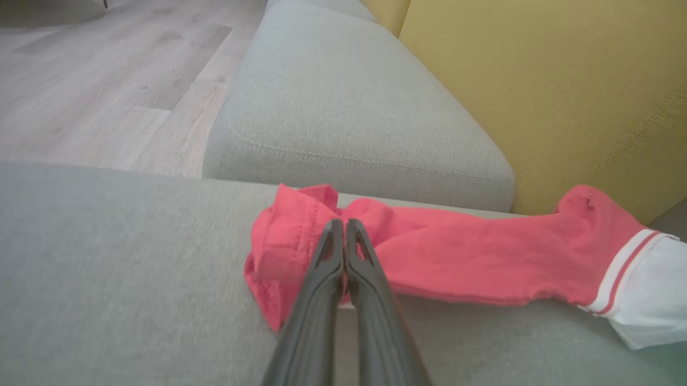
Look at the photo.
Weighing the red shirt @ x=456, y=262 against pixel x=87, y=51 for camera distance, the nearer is the red shirt @ x=456, y=262.
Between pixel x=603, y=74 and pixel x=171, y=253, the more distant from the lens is pixel x=603, y=74.
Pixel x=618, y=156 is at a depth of 396 mm.
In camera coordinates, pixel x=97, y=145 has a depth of 730 mm.
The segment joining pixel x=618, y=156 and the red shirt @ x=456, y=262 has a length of 442 mm.
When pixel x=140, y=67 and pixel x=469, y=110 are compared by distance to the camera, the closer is pixel x=469, y=110.
